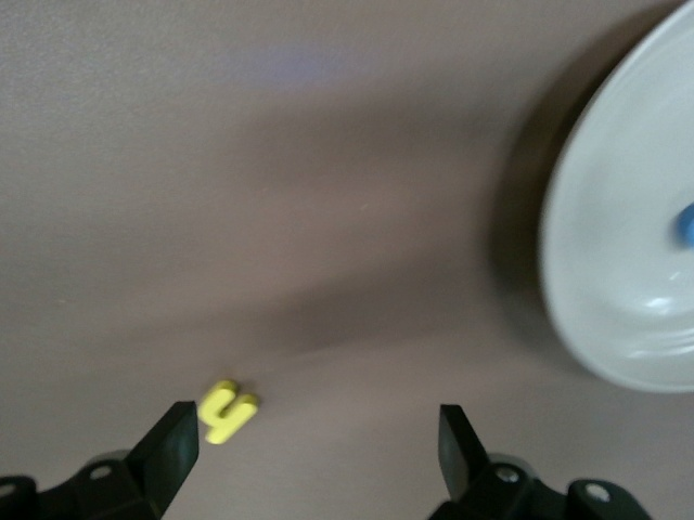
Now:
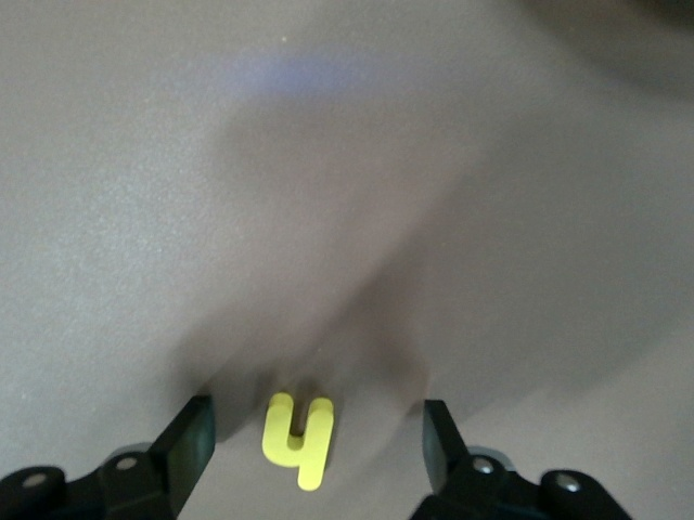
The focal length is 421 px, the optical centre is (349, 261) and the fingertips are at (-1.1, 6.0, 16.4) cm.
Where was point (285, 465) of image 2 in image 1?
[209, 424]
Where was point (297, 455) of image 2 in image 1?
[219, 422]
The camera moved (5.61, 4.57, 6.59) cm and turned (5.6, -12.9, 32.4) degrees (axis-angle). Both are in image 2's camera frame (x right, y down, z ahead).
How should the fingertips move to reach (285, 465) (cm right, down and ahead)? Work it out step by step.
Match in image 1: (209, 424)
Lens distortion: small
Corrected for the turn = (209, 424) rotated by (-5.6, 12.9, -32.4) degrees = (421, 493)
Parallax in x = 421 - 285 = 136 px
Pixels from centre = 421 - 349 = 72 px
Depth = (focal length * move right - pixels from centre * move ahead) / parallax = (421 * 5.61 - 72 * 6.59) / 136 = (2361.81 - 474.48) / 136 = 1887.33 / 136 = 13.9 cm
Right of the camera = (x - centre x) * depth / focal length = (285 - 349) * 13.9 / 421 = -2.1 cm
Down from the camera = (y - centre y) * depth / focal length = (465 - 261) * 13.9 / 421 = 6.7 cm
Offset = (right, down, depth) - fingertips = (-2.1, 6.7, 13.9) - (-1.1, 6.0, 16.4) = (-1.0, 0.7, -2.5) cm
Is that point where the fingertips would close? maybe
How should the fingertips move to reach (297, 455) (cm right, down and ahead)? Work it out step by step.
Match in image 1: (219, 422)
Lens distortion: small
Corrected for the turn = (219, 422) rotated by (-5.6, 12.9, -32.4) degrees = (429, 486)
Parallax in x = 429 - 297 = 132 px
Pixels from centre = 429 - 349 = 80 px
Depth = (focal length * move right - pixels from centre * move ahead) / parallax = (421 * 5.61 - 80 * 6.59) / 132 = (2361.81 - 527.2) / 132 = 1834.61 / 132 = 13.9 cm
Right of the camera = (x - centre x) * depth / focal length = (297 - 349) * 13.9 / 421 = -1.7 cm
Down from the camera = (y - centre y) * depth / focal length = (455 - 261) * 13.9 / 421 = 6.4 cm
Offset = (right, down, depth) - fingertips = (-1.7, 6.4, 13.9) - (-1.1, 6.0, 16.4) = (-0.6, 0.4, -2.5) cm
Is that point where the fingertips would close? maybe
